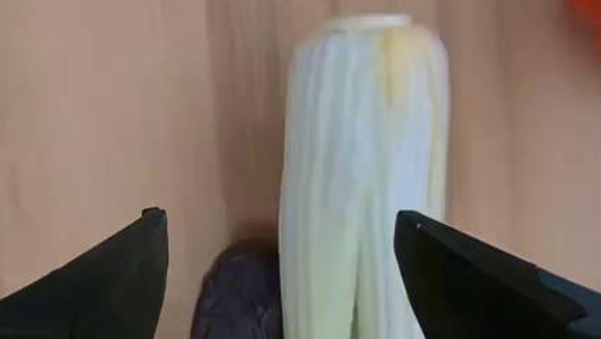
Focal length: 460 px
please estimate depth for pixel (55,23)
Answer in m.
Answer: Close to 0.181 m.
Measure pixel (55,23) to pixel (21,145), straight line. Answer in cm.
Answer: That's roughly 5.6 cm.
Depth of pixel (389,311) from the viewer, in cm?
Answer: Approximately 15.4 cm.
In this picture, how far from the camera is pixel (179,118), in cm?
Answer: Maybe 18.5 cm.
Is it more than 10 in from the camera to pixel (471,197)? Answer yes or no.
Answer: No
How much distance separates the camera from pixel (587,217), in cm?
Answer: I'd say 18.4 cm.
